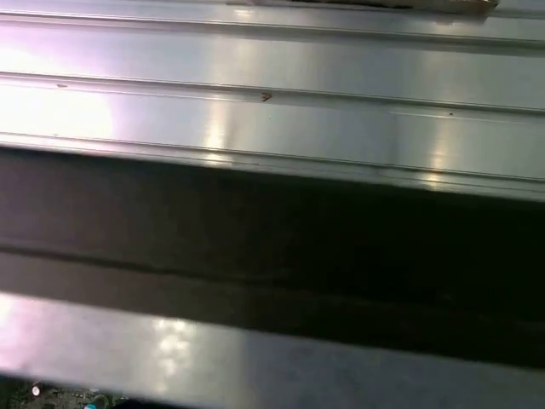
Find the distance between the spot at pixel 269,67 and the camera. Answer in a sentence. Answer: It's about 21.3 cm away.
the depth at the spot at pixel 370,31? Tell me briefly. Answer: Roughly 20.7 cm.
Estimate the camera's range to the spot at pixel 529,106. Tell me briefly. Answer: Somewhere near 19.8 cm.
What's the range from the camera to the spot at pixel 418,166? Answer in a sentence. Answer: It's roughly 20.5 cm from the lens.
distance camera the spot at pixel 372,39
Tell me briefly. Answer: About 20.8 cm.
